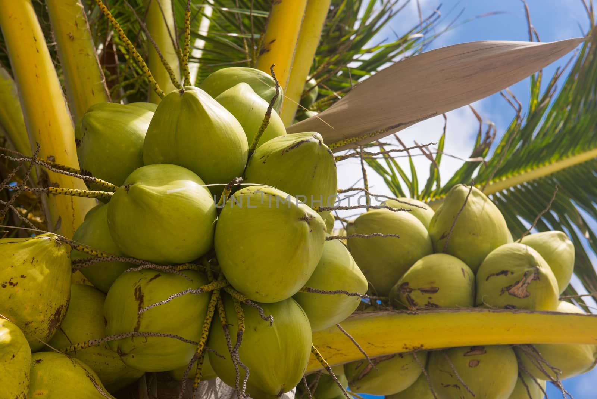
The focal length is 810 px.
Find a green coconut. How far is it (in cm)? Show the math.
Position in the image: (267, 243)
Endpoints: (252, 186), (284, 298)
Apparent span = sqrt((284 - 252)^2 + (298 - 186)^2) = 116 px
Actual span: about 19.8 cm
Distance from the camera = focal length * actual span / apparent span = 810 * 19.8 / 116 = 138.3 cm
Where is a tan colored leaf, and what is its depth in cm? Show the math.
Position in the image: (428, 88)
Endpoints: (289, 131), (583, 38)
Apparent span = sqrt((583 - 289)^2 + (131 - 38)^2) = 308 px
Actual span: about 67.6 cm
Distance from the camera = focal length * actual span / apparent span = 810 * 67.6 / 308 = 177.8 cm
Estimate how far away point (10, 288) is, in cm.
136.8
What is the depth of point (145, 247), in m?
1.41
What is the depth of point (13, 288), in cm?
137.2
